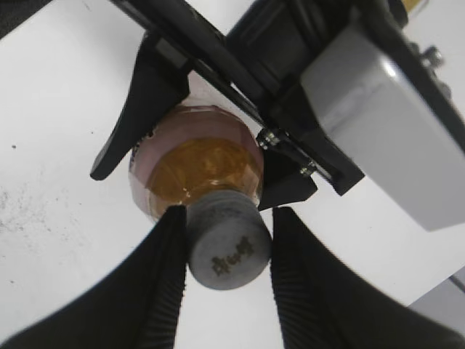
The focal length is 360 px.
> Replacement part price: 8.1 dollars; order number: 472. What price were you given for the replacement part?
The replacement part's price is 8.1 dollars.
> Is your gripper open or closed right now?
My gripper looks partly closed, with its two dark fingers on either side of a rounded grey object.
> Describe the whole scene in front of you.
Two blurry dark fingers reach in from the bottom edge, with a rounded grey object bearing yellowish markings between them. Behind it is a rounded pink and orange piece surrounded by black mechanical-looking parts, with a silvery-grey block to the right. The background is a pale, mostly plain surface.
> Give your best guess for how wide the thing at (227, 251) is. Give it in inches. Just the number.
1.0
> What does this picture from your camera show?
It shows two dark gripper fingers around a rounded grey object, in front of a pink and orange piece and black mechanical parts on a pale background.
